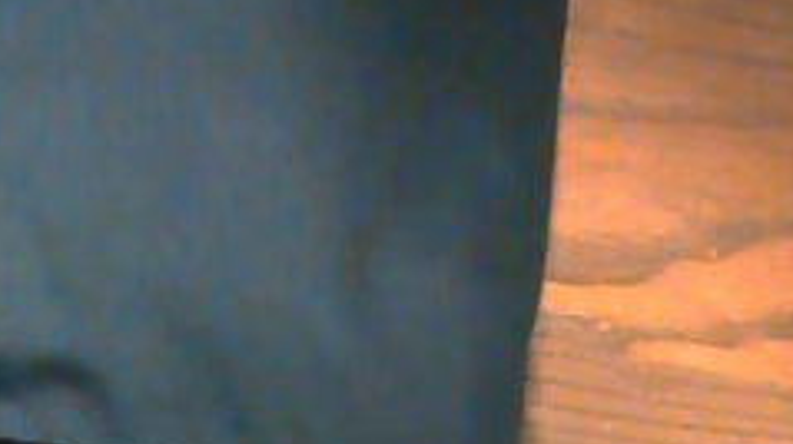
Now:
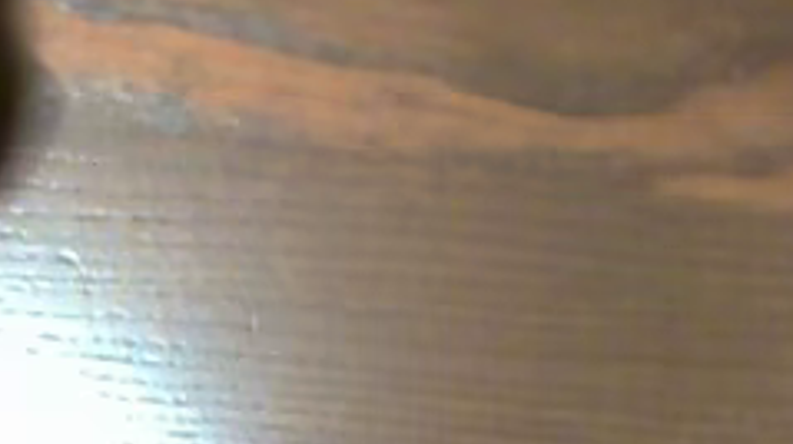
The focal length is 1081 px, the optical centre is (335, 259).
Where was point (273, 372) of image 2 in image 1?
out of view
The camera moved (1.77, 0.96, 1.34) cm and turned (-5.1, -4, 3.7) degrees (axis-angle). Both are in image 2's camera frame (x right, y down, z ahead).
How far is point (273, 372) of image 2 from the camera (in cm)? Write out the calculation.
Same point in image 1: out of view, so can't triangulate
Depth: about 22.9 cm
